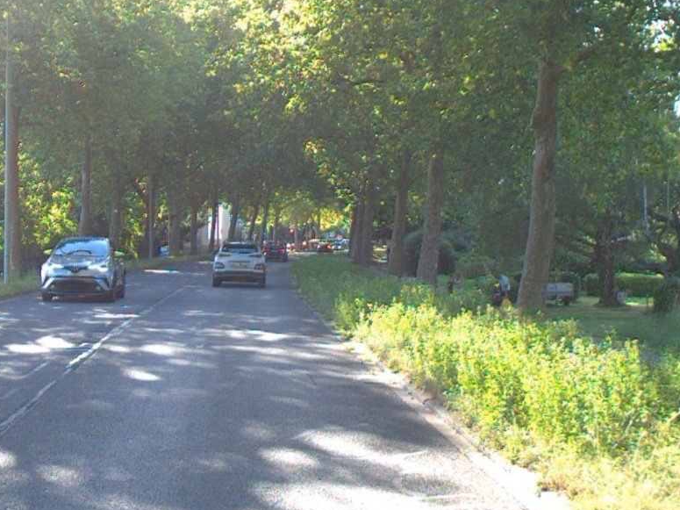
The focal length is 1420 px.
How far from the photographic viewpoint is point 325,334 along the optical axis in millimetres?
23832

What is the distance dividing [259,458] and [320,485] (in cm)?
113

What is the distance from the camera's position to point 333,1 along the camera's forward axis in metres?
25.2

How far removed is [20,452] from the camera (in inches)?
394

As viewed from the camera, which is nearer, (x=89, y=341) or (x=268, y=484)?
(x=268, y=484)

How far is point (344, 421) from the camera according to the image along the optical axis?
1234 centimetres

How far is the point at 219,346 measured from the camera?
67.3 ft

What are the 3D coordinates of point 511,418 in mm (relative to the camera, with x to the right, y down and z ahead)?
(1359, 1238, 11405)

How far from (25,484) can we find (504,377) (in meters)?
4.88

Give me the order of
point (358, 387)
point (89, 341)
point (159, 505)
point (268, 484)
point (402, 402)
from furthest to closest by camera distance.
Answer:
1. point (89, 341)
2. point (358, 387)
3. point (402, 402)
4. point (268, 484)
5. point (159, 505)

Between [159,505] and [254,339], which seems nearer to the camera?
[159,505]

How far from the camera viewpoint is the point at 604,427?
987cm

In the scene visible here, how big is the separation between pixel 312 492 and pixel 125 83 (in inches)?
1468

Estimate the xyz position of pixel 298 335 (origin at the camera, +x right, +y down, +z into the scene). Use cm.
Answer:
(-68, 127, 2347)

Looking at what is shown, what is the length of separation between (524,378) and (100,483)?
14.8 feet

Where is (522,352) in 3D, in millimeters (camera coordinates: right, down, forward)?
(1610, 823, 12676)

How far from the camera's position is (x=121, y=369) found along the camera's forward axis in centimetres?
1671

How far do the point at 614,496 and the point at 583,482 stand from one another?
973mm

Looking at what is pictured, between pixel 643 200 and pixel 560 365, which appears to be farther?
pixel 643 200

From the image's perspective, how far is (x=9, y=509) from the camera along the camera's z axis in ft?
26.0

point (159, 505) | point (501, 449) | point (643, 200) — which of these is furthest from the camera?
point (643, 200)

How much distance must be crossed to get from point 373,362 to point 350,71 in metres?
32.6

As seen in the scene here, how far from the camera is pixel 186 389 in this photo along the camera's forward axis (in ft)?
48.0
